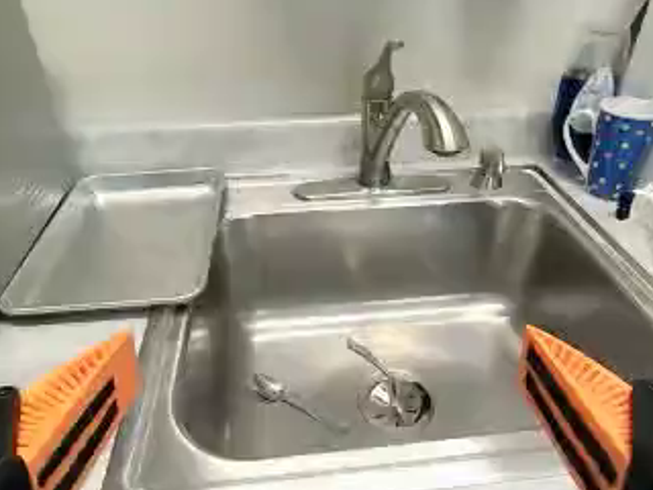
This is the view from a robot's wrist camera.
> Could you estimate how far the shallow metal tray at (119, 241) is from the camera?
around 0.706 m
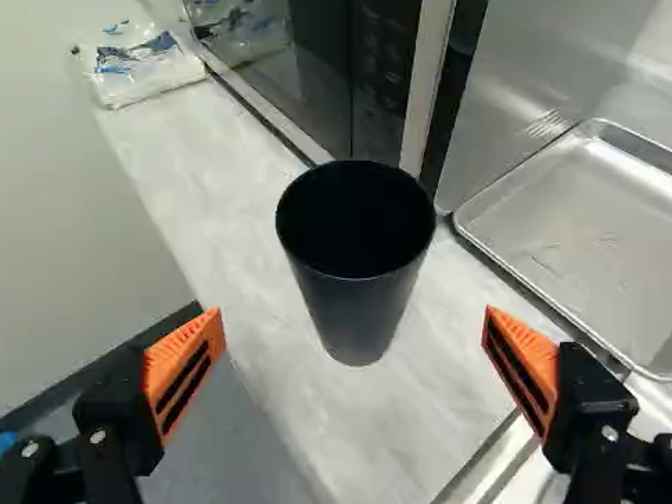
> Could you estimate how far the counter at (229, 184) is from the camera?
around 0.467 m
